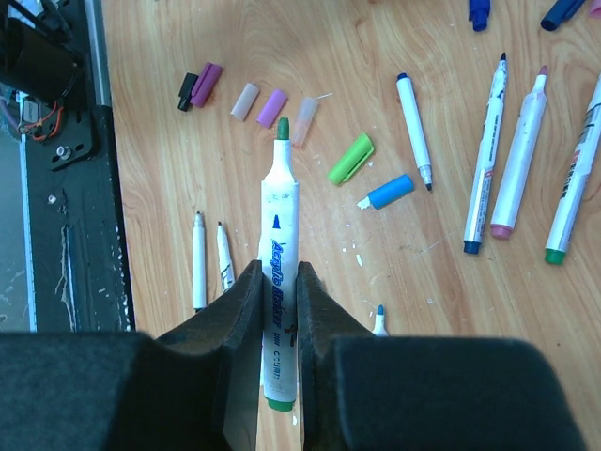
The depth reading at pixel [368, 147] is 26.2 cm.
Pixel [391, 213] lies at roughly 25.8 cm from the camera.
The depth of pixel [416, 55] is 26.6 cm.
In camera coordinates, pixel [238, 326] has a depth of 8.2 cm.
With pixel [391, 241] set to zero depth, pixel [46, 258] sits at 12.0 cm.
